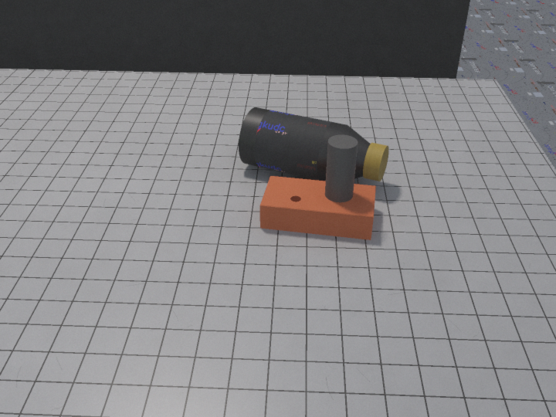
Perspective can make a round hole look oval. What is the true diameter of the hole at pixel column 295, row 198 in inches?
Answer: 0.3
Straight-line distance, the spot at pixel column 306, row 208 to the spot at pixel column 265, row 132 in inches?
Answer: 3.5
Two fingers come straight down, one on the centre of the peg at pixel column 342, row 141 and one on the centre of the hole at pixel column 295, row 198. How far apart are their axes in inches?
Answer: 1.3
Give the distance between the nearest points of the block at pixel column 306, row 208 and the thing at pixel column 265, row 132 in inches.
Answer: 0.5
